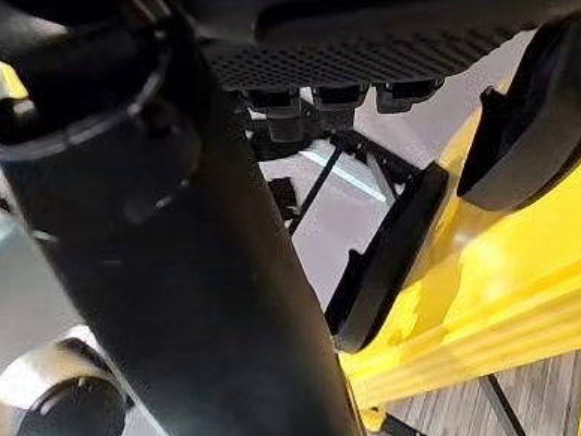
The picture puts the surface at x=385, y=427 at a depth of 0.583 metres.
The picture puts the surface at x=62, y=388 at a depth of 0.273 metres.
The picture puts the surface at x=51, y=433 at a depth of 0.264 metres.
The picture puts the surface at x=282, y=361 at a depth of 0.065 metres.
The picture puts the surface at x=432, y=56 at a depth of 0.069 metres.
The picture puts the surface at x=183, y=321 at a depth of 0.060 metres.
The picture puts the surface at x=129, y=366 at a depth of 0.063 metres.
